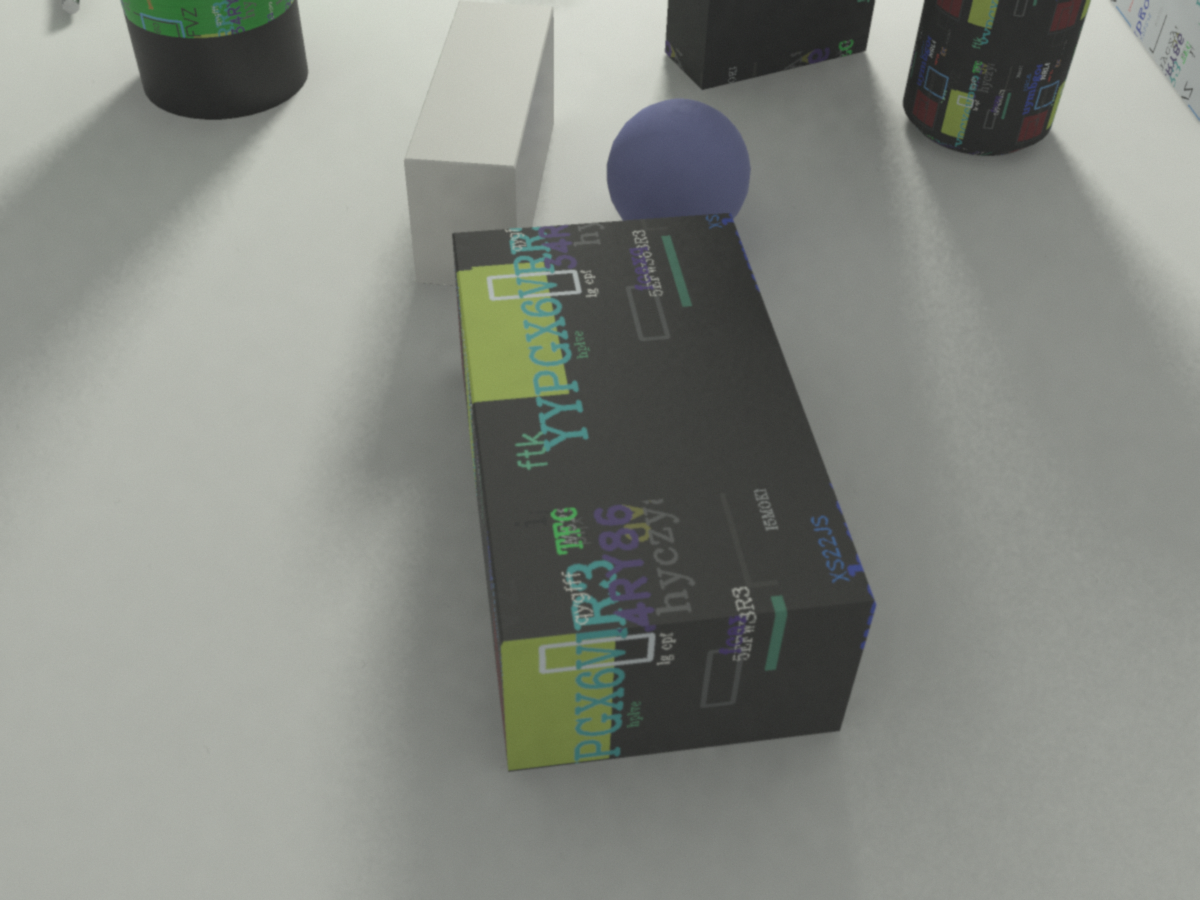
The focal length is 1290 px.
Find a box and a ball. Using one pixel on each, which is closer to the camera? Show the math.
Box: pixel (648, 496), depth ≈ 34.7 cm
Ball: pixel (678, 163), depth ≈ 48.1 cm
Compare the depths: 34.7 < 48.1
Closer to the camera: box
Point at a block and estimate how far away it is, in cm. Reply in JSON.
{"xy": [481, 131], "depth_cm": 47.5}
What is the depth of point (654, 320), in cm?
39.7
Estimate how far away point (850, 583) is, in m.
0.33
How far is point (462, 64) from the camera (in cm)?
50.8
